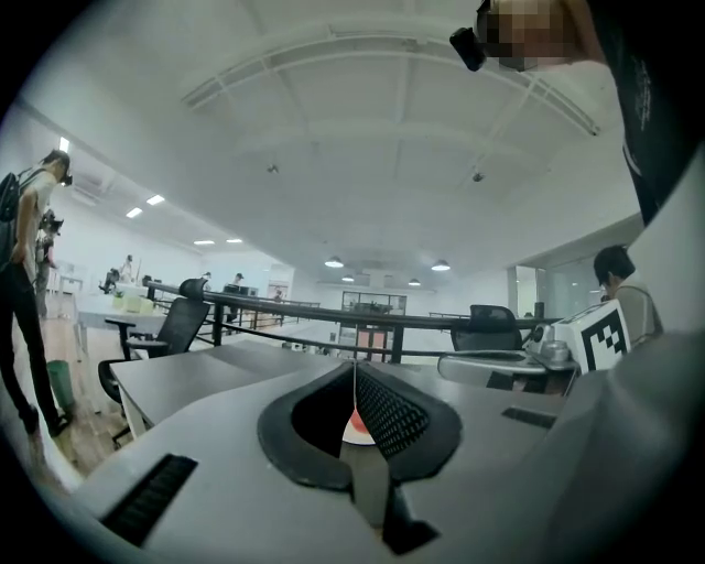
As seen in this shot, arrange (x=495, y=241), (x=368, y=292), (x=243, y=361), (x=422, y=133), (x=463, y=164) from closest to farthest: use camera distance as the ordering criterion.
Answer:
(x=243, y=361)
(x=422, y=133)
(x=463, y=164)
(x=495, y=241)
(x=368, y=292)

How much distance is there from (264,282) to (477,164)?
5919mm

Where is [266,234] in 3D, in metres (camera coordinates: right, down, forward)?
(-2.055, -1.098, 3.543)

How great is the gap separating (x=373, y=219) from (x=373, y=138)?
7.097 ft

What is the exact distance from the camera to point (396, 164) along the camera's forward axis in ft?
8.488

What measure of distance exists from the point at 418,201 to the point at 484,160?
157.1cm

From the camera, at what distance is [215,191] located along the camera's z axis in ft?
6.691

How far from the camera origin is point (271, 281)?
4.924 metres

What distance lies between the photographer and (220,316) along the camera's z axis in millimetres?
1156

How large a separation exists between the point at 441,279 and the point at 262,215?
228.13 inches

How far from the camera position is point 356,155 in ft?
8.203

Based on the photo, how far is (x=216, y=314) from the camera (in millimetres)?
1144

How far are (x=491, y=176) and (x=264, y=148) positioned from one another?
4128 millimetres

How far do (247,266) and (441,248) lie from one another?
6207 millimetres

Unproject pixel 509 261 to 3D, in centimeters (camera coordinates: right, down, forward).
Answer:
(399.7, -50.4, 337.3)

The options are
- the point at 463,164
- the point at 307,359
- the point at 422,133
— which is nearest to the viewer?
the point at 307,359

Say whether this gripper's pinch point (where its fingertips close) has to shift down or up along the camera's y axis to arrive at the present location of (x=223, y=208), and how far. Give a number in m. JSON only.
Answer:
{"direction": "up", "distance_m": 1.298}

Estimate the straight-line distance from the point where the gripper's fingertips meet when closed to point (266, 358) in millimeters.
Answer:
830

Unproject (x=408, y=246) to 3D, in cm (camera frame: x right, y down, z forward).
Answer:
(170.6, -111.2, 509.7)

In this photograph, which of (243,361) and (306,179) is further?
(306,179)

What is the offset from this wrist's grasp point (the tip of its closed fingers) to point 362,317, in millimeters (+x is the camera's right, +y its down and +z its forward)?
(45, 175, 908)

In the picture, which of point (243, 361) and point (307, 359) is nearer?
point (243, 361)

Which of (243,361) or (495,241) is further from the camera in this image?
(495,241)

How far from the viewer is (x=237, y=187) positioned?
7.956ft

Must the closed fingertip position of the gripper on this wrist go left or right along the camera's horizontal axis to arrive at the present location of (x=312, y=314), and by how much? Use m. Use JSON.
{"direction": "left", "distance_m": 0.281}

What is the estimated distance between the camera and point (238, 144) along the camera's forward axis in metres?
2.064

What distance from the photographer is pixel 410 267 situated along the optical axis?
605.2 centimetres
